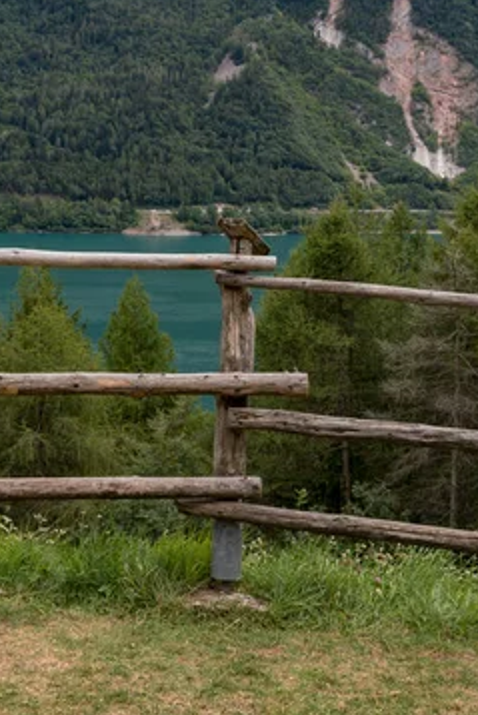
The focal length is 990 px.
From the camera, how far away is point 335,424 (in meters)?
4.67

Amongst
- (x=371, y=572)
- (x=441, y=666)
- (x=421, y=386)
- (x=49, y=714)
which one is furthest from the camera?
(x=421, y=386)

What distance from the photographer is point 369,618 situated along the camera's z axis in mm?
4476

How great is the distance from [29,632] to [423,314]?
15261 millimetres

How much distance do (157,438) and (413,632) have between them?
1903 centimetres

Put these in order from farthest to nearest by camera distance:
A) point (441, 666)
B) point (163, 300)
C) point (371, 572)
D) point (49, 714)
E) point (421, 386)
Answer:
1. point (163, 300)
2. point (421, 386)
3. point (371, 572)
4. point (441, 666)
5. point (49, 714)

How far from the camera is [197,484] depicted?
457cm

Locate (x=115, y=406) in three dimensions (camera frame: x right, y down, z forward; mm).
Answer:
(-3562, 1402, 28386)

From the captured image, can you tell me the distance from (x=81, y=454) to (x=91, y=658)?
1900cm

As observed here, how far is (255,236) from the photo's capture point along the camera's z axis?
454 centimetres

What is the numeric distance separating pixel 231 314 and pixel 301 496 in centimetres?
446

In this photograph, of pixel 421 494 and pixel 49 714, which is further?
pixel 421 494

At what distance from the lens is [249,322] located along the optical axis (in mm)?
4653

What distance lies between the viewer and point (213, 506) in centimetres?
460

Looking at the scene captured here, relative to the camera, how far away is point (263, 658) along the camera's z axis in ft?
13.2

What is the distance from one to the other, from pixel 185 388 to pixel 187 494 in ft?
1.58

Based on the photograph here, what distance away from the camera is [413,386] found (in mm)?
18244

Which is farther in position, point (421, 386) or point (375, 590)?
point (421, 386)

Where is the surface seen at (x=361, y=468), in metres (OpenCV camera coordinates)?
(2.56, 2.33, 21.32)

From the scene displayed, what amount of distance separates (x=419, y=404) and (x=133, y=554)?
14971mm

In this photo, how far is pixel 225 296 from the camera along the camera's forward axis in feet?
15.1

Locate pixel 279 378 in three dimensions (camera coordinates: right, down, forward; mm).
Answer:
(181, 94, 4556)
